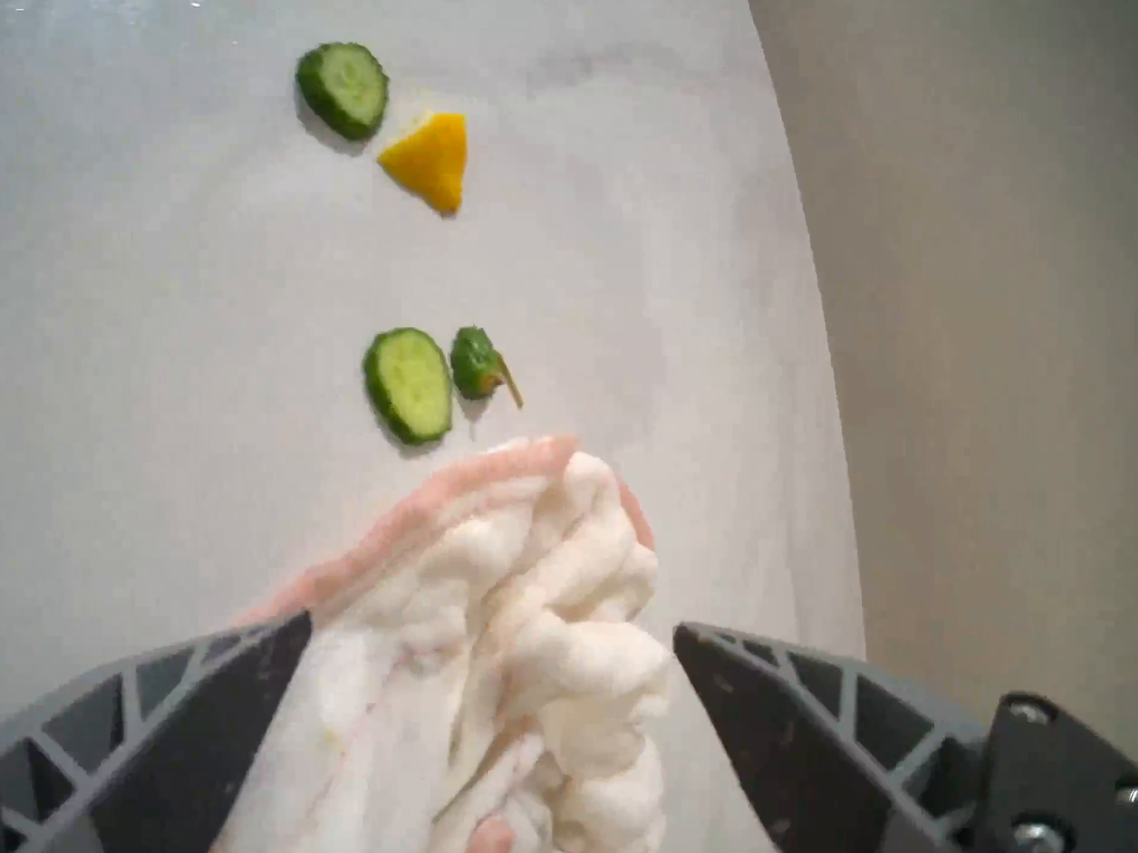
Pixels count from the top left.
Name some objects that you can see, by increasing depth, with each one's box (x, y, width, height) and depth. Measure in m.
- green cucumber slice: [296, 43, 92, 98], 0.140 m
- green cucumber slice: [363, 328, 89, 118], 0.149 m
- yellow lemon peel piece: [378, 113, 89, 101], 0.162 m
- small green leaf: [450, 327, 74, 82], 0.167 m

